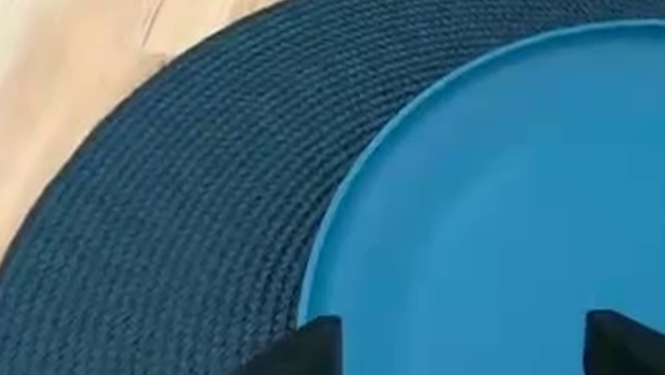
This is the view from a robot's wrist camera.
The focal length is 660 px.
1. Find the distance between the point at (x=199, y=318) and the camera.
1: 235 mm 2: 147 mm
1
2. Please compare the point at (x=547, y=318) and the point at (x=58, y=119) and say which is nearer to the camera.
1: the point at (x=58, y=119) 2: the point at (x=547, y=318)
2
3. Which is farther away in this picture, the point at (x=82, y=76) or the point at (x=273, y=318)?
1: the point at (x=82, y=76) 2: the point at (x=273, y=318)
1
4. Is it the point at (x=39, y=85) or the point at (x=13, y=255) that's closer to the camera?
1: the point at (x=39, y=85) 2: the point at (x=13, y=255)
2
